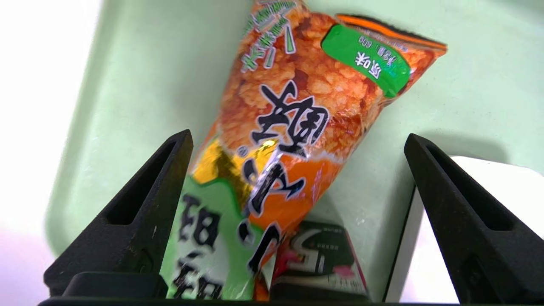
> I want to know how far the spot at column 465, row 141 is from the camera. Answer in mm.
164 mm
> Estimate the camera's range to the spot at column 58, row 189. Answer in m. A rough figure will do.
0.20 m
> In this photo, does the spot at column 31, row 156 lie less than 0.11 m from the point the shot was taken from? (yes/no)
No
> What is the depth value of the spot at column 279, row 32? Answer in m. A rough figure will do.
0.12 m
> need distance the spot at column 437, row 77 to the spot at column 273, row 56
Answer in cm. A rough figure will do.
10 cm
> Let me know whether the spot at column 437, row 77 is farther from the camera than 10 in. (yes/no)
No
